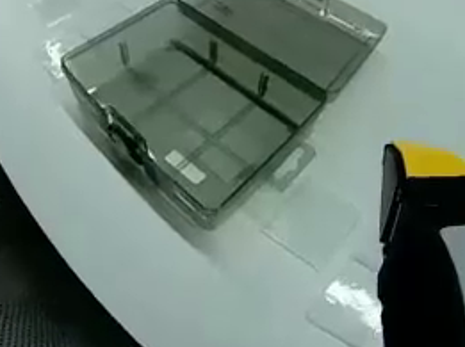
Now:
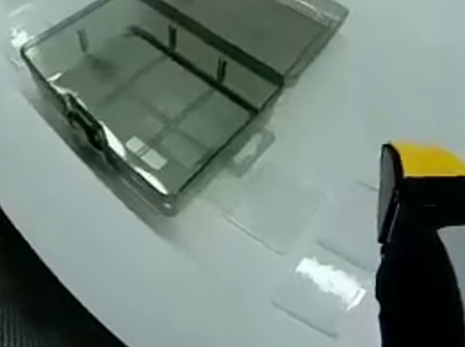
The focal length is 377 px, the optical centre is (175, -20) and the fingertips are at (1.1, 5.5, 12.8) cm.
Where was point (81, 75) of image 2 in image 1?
[119, 88]
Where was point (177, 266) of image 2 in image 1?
[213, 279]
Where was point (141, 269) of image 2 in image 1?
[176, 282]
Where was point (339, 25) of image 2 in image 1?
[377, 42]
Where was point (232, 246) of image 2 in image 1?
[269, 261]
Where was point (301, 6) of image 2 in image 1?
[340, 22]
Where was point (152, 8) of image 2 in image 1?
[194, 22]
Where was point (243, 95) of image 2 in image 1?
[283, 110]
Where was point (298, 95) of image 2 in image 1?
[339, 111]
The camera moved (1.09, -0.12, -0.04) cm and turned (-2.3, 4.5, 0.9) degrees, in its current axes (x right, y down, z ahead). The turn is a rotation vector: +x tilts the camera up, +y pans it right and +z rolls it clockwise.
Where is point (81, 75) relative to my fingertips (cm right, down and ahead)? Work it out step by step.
Same point in image 1: (119, 88)
Lens distortion: too large to triangulate
Estimated depth ≈ 30.3 cm
Right of the camera ≈ -7.9 cm
Down from the camera ≈ 8.0 cm
Offset = (right, down, depth) - fingertips = (-7.9, 8.0, 30.3) - (1.1, 5.5, 12.8) = (-9.0, 2.5, 17.5) cm
Would closing now pinch that exact spot? no
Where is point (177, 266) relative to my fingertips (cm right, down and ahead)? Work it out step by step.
Same point in image 1: (213, 279)
Lens distortion: too large to triangulate
Estimated depth ≈ 18.1 cm
Right of the camera ≈ 0.1 cm
Down from the camera ≈ 17.4 cm
Offset = (right, down, depth) - fingertips = (0.1, 17.4, 18.1) - (1.1, 5.5, 12.8) = (-1.0, 11.9, 5.3) cm
Would closing now pinch that exact spot? no
